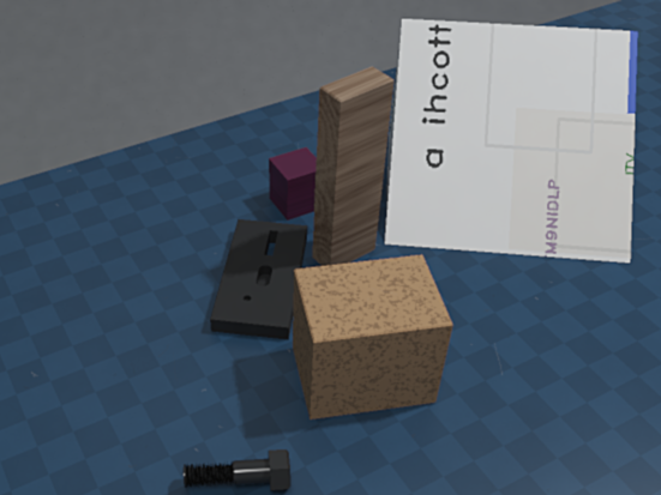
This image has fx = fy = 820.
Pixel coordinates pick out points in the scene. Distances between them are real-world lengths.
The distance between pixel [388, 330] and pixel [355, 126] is 12 centimetres.
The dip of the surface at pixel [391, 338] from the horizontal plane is 89°.
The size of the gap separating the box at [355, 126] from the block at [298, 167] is 3 centimetres.
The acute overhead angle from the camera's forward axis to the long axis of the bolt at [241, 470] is 81°.
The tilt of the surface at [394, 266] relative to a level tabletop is 0°.
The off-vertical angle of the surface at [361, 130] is 0°.
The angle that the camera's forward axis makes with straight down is 48°.
